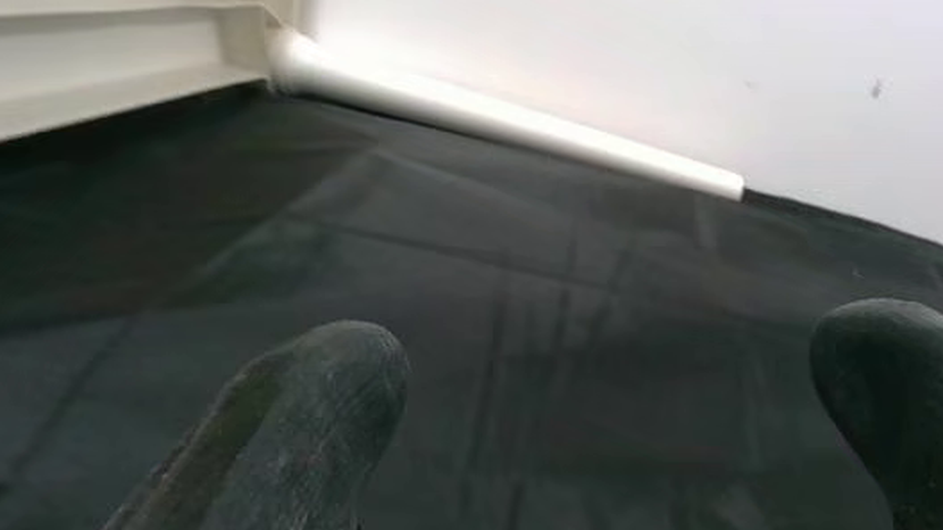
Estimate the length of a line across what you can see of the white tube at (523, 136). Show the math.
True span: about 31.9 cm
Opposite edges: (272, 56), (669, 183)
Span in pixels = sqrt((669 - 272)^2 + (183 - 56)^2) = 417 px
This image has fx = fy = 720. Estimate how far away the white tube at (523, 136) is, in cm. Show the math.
Distance from the camera = focal length * true span / span in pixels = 720 * 31.9 / 417 = 55.1 cm
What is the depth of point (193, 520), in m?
0.058
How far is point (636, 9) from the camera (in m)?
0.596
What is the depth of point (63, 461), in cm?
17.3
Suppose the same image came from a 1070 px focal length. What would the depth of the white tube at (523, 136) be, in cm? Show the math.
Distance from the camera = focal length * true span / span in pixels = 1070 * 31.9 / 417 = 81.9 cm
